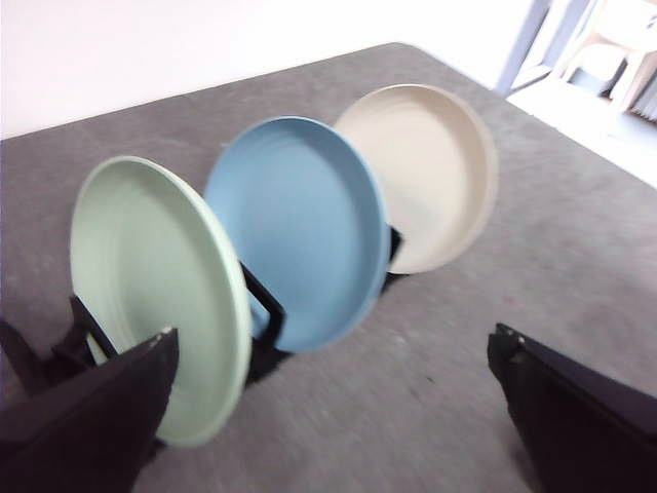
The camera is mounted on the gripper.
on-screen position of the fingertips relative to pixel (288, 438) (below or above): above
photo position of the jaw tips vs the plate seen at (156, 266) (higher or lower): lower
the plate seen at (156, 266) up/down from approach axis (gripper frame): down: 68mm
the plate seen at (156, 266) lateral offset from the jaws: left: 138mm
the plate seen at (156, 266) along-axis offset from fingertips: 218mm
